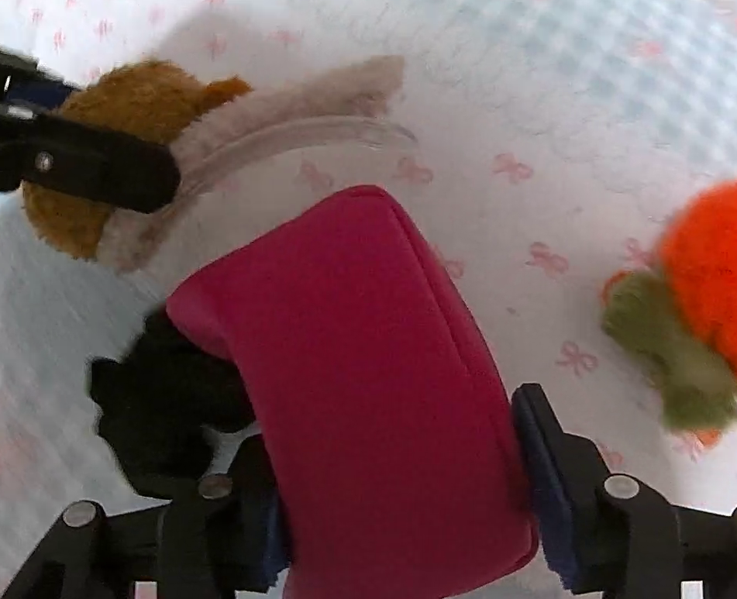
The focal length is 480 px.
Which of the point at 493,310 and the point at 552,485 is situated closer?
the point at 552,485

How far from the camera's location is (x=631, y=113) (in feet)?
0.55

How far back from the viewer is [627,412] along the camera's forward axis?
0.15 metres

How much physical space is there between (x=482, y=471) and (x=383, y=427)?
0.02 m

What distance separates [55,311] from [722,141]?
1.019 feet

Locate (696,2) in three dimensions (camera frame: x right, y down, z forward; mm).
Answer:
(173, -158, 172)

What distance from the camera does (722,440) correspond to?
0.14 meters

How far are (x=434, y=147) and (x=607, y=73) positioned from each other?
0.09 m

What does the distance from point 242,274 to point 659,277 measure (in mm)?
120

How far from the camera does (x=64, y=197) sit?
0.11 metres

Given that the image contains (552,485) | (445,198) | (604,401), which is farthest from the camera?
(445,198)

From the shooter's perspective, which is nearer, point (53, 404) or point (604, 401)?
point (604, 401)

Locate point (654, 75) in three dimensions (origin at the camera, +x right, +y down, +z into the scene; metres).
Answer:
(0.128, -0.100, 0.169)

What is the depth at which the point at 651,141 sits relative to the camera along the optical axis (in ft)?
0.54

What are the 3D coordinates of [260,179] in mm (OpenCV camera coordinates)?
(-44, -47, 183)

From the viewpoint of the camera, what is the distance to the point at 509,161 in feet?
0.56

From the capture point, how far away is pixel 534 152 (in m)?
0.17

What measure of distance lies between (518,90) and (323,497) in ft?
0.55

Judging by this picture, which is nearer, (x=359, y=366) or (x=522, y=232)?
(x=359, y=366)

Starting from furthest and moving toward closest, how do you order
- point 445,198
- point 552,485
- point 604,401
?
point 445,198 > point 604,401 > point 552,485

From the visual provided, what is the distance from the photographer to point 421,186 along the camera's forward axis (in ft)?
0.57

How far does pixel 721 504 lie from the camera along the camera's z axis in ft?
0.44

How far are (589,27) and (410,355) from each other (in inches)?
7.14
